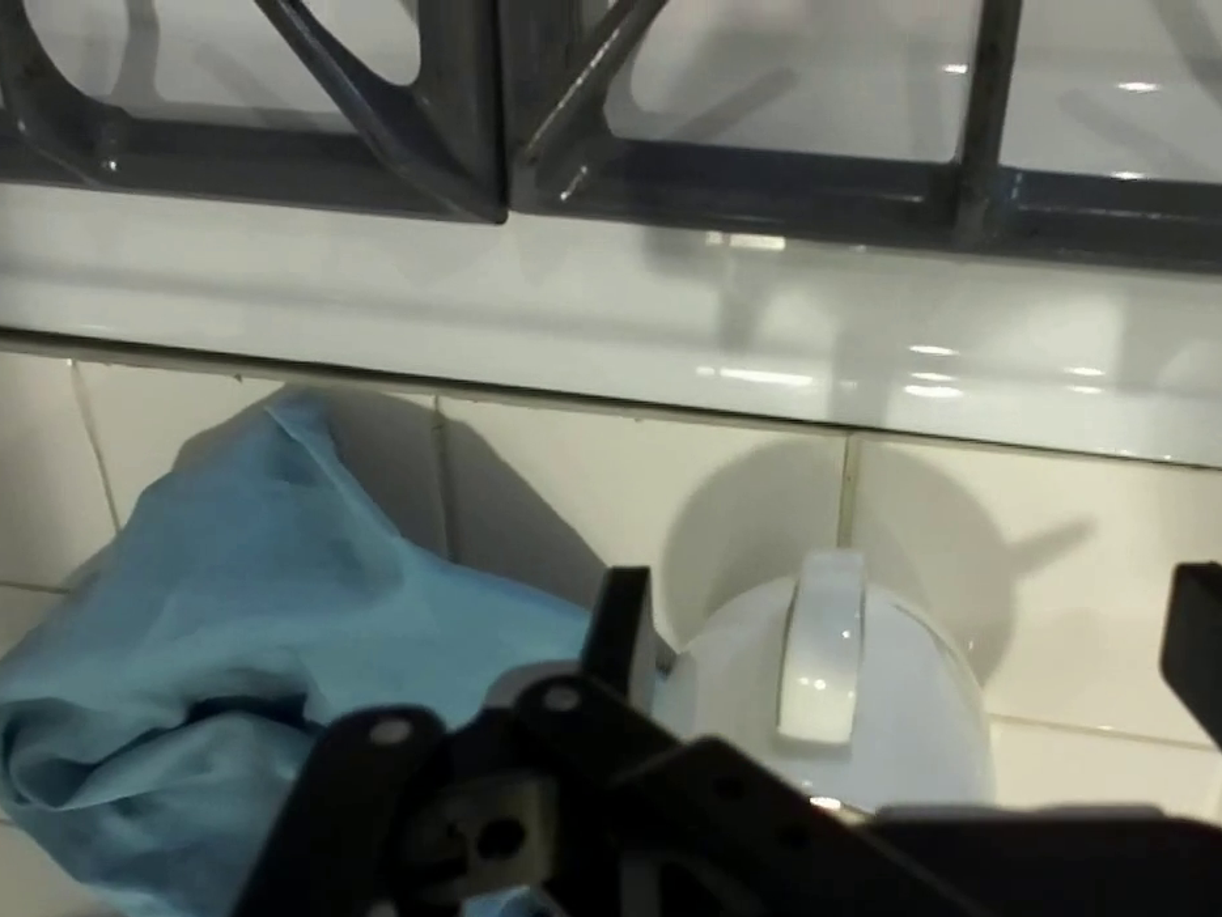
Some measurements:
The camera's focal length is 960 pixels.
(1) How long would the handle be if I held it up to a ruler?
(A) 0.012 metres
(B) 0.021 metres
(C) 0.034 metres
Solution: C
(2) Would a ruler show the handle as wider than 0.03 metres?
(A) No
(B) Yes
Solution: A
